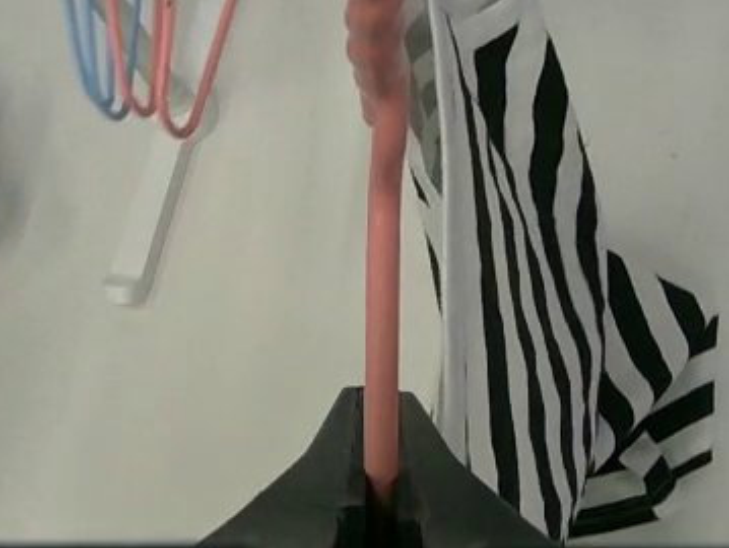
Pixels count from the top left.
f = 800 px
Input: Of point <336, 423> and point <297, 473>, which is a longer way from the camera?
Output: It's point <336, 423>.
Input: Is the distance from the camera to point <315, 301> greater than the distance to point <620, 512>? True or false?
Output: true
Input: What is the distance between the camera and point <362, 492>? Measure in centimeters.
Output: Estimated at 9.3 centimeters.
